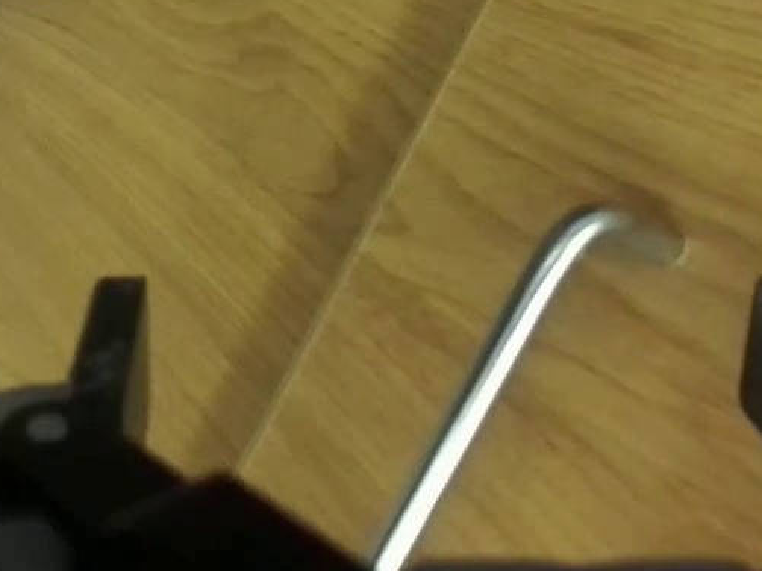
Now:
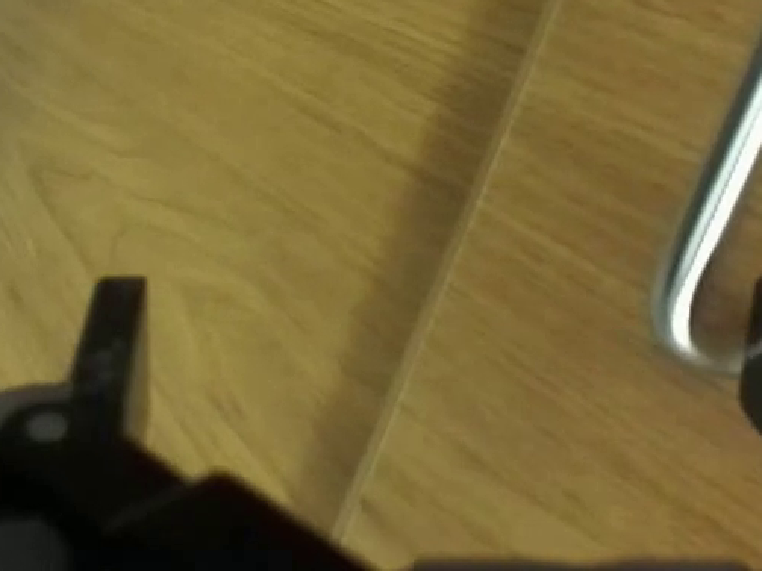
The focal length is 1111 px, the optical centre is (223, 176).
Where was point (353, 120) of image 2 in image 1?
[165, 352]
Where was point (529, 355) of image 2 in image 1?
out of view
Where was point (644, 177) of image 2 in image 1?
[360, 500]
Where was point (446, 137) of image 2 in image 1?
[232, 397]
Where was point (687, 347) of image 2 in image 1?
out of view
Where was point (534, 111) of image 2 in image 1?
[293, 409]
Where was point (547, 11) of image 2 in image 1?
[316, 320]
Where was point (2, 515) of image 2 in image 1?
on the gripper
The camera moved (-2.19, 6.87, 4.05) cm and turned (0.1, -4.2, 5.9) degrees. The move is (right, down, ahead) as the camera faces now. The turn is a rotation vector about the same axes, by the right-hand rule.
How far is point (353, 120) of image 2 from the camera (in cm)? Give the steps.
Match in image 1: (165, 352)
Lens distortion: small
With the camera's turn undone = (165, 352) rotated by (-0.1, 4.2, -5.9) degrees = (265, 355)
Disparity in y = 355 - 120 = 235 px
Pixels from centre = 355 - 176 = 179 px
Depth = (focal length × move down - pixels from centre × move ahead) / disparity = (1111 × 6.87 - 179 × 4.05) / 235 = (7632.57 - 724.95) / 235 = 6907.62 / 235 = 29.4 cm
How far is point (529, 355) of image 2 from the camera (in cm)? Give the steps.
Match in image 1: out of view, so can't triangulate
Depth by eye ≈ 22.1 cm
